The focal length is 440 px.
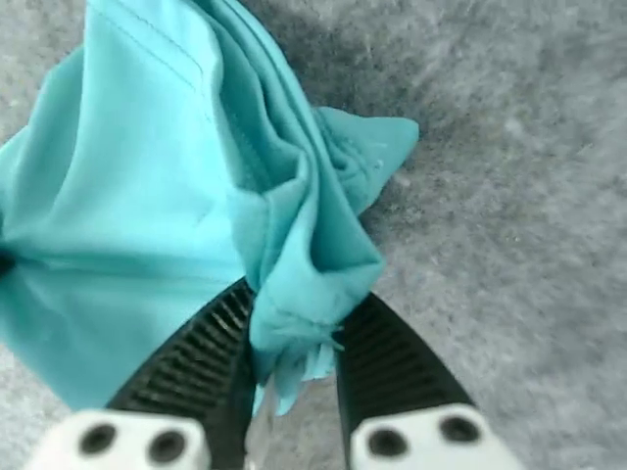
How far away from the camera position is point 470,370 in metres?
0.17

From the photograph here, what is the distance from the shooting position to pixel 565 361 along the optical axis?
0.16m

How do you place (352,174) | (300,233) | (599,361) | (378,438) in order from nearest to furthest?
(378,438)
(300,233)
(352,174)
(599,361)

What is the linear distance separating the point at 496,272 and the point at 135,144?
0.14m

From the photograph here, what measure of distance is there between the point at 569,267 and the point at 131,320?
0.526 feet

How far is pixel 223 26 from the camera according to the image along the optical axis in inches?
5.30

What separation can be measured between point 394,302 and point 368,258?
4.9 centimetres

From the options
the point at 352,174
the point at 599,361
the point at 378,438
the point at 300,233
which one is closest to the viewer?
the point at 378,438

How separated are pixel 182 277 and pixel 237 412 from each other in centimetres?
8.6

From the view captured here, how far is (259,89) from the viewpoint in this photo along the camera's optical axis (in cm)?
13.2

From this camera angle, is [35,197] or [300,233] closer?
[300,233]

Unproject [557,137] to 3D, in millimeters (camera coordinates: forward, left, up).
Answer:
(138, -77, 28)

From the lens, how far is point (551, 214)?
0.482 ft

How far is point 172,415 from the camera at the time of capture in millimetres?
82

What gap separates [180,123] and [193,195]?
2.5 cm

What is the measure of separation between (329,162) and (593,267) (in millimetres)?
97

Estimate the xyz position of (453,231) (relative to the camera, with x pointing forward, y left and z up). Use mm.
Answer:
(157, -51, -1)

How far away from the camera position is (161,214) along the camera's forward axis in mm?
166

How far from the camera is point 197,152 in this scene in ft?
0.50

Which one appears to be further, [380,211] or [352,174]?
[380,211]

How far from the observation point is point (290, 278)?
0.368ft

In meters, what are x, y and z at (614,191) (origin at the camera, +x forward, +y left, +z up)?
(0.140, -0.096, 0.012)
